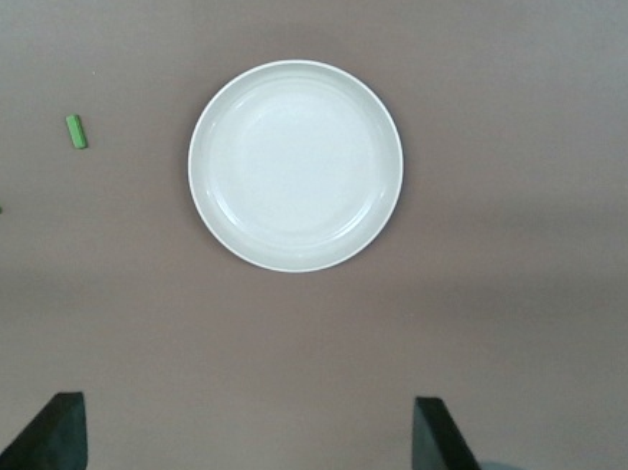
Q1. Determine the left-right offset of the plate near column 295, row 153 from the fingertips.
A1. right by 2 cm

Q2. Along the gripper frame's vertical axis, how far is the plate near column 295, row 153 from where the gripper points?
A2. up by 7 cm

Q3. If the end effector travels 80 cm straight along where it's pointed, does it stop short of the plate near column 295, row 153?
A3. nope

